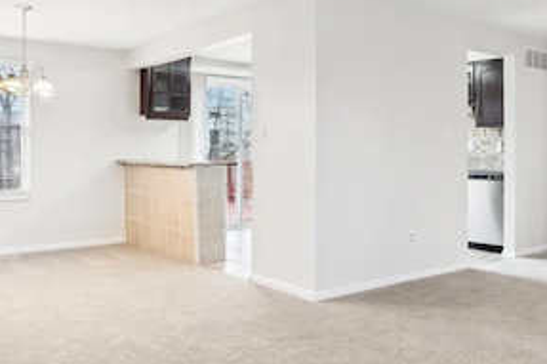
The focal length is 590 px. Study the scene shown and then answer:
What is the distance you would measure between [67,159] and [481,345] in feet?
18.0

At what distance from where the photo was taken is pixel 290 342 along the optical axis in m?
3.73

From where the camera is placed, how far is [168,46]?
22.0 feet

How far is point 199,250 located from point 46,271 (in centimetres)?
150

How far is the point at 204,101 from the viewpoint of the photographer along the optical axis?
8.77 m

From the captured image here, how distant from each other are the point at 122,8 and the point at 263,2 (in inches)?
51.7

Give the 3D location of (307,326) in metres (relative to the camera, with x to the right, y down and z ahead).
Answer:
(0.24, 0.97, 4.04)

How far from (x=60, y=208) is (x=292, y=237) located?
362cm

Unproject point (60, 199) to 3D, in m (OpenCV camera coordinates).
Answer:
(-2.55, 0.20, 7.31)

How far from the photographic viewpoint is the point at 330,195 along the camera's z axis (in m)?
4.76

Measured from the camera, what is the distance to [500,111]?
22.1 ft

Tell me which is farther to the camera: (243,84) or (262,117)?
(243,84)

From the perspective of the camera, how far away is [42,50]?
7.10 metres

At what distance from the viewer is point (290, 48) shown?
4.88 meters

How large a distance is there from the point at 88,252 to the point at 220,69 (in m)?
3.15

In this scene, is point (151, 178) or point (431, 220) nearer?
point (431, 220)

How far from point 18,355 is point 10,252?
372 centimetres

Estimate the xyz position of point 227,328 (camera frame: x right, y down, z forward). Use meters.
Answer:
(-0.30, 0.98, 4.03)

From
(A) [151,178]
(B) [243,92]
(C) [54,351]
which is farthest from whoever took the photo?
(B) [243,92]

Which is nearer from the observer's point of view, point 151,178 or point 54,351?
point 54,351

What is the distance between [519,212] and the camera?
6580mm

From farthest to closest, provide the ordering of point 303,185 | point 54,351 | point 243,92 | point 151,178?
point 243,92 → point 151,178 → point 303,185 → point 54,351

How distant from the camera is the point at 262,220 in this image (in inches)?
206
